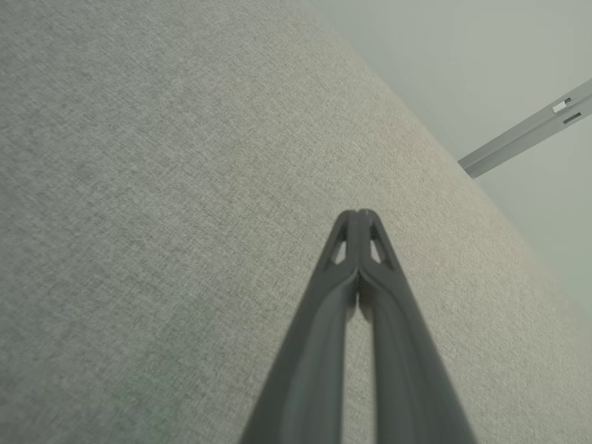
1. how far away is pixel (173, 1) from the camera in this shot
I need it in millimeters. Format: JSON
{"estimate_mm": 214}
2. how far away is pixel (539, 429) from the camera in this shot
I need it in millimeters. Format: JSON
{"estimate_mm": 238}
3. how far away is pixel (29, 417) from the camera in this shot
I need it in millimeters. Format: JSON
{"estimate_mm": 112}
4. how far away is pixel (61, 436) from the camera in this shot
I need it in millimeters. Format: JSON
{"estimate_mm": 114}
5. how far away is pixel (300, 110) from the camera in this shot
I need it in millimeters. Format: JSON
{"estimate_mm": 236}
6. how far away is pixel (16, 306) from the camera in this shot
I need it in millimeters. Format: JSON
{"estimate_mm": 119}
